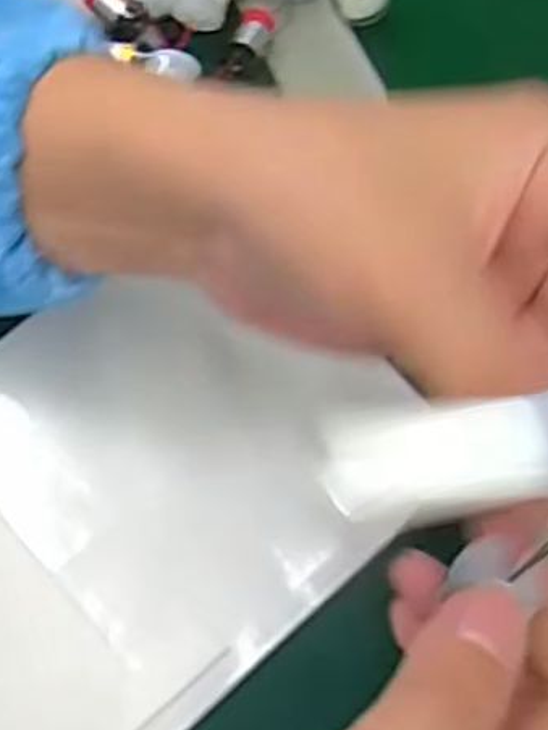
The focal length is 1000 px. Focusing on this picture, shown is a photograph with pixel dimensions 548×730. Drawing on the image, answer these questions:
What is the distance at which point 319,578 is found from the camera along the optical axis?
361 mm

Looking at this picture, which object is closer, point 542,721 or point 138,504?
point 542,721

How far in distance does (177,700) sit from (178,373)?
118mm

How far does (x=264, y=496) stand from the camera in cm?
37.1

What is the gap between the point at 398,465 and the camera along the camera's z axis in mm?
196

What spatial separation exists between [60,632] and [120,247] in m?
0.147

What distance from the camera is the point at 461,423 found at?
0.651 ft

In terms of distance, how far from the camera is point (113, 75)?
27.0 cm

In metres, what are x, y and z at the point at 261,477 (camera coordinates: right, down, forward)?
(-0.006, 0.042, 0.374)

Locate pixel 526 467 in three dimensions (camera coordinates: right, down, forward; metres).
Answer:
(0.047, 0.019, 0.198)

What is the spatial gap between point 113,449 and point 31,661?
8.1cm

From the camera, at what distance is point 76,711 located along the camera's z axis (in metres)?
0.337

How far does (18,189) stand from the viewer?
27.4 centimetres

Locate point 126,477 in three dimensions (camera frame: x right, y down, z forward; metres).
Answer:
(-0.055, 0.042, 0.369)

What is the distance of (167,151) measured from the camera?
25.3cm

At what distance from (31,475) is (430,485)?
0.204 meters

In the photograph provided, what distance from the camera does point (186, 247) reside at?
0.877ft

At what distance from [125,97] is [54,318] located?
0.427 feet

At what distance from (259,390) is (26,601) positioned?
0.116 metres
